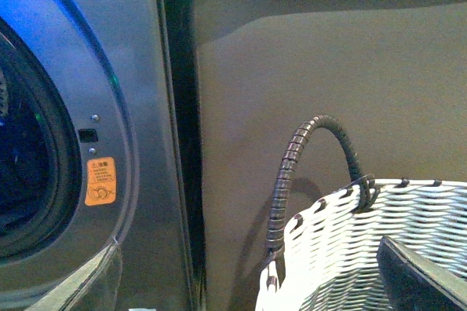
(1) Describe the move, relative to the hand, that would put the fingertips at the white woven basket at (333, 268). Measure in mm.
Solution: right: 125 millimeters / down: 197 millimeters / forward: 178 millimeters
